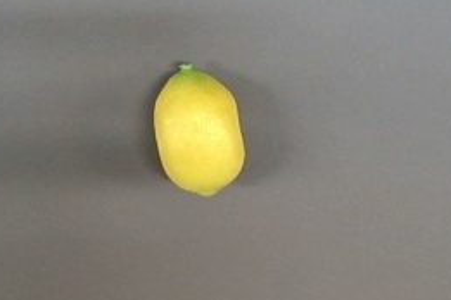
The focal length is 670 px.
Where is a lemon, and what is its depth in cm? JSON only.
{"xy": [199, 140], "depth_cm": 44.5}
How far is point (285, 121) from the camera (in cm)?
49.8
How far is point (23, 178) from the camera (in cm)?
51.3
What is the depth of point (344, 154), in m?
0.504
